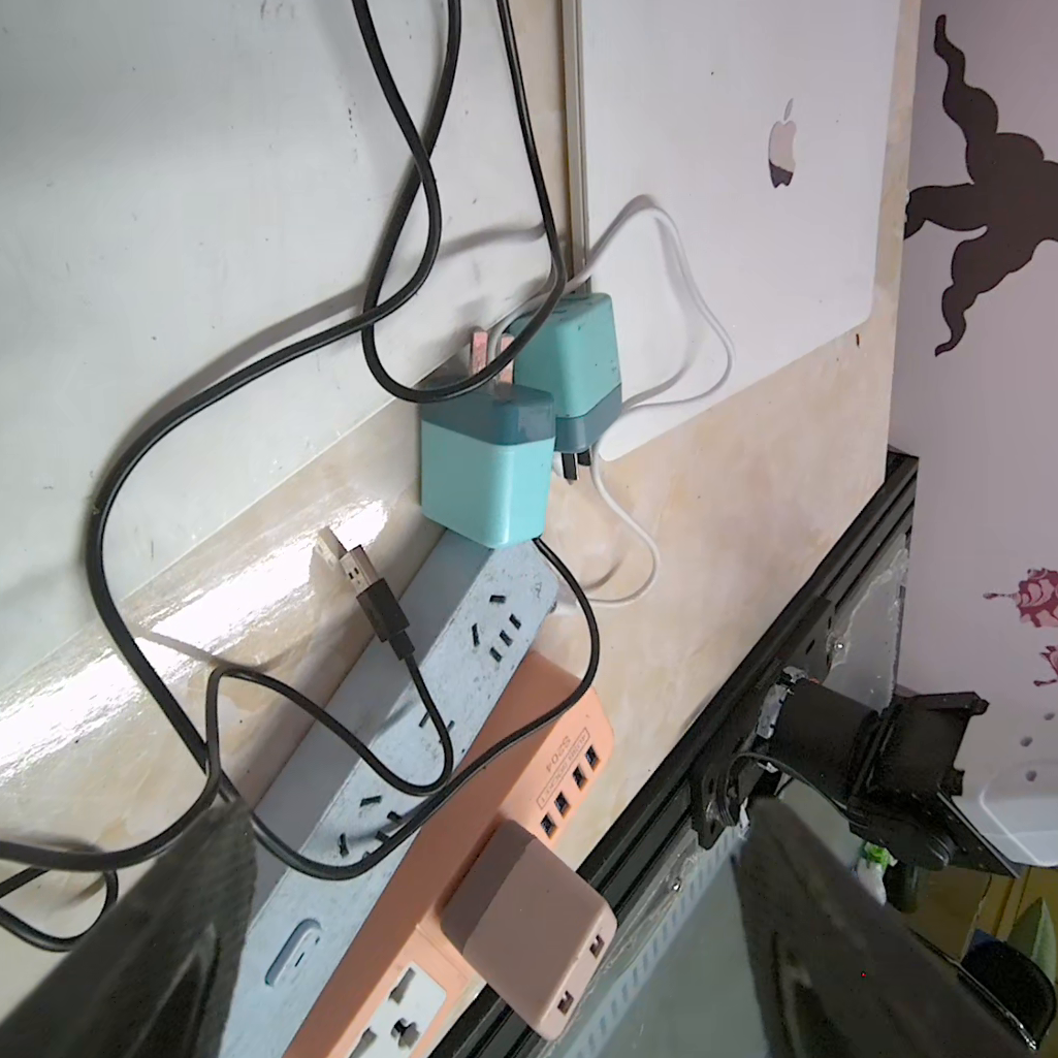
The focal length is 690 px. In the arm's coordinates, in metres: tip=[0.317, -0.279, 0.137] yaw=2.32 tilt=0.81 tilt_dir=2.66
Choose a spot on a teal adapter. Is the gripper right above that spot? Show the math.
Teal adapter: at (483, 477)
Spot straight below the gripper: (157, 586)
Error right in the image ≈ 0.089 m
Error up in the image ≈ 0.017 m
Image right, in the arm's axes = (cos(yaw), sin(yaw)) = (cos(2.32), sin(2.32)) = (-0.681, 0.732)
Image up, in the arm's axes = (-sin(yaw), cos(yaw)) = (-0.732, -0.681)
Move = error right × image right + error up × image up = 0.089 × (-0.681, 0.732) + 0.017 × (-0.732, -0.681) = (-0.073, 0.054) m
New position = tip + move = (0.317, -0.279) + (-0.073, 0.054) = (0.244, -0.225) m
Length of the move = √((-0.073)² + 0.054²) = 0.091 m
Lined up (within 0.02 m)? 0.091 ≥ 0.02, so no
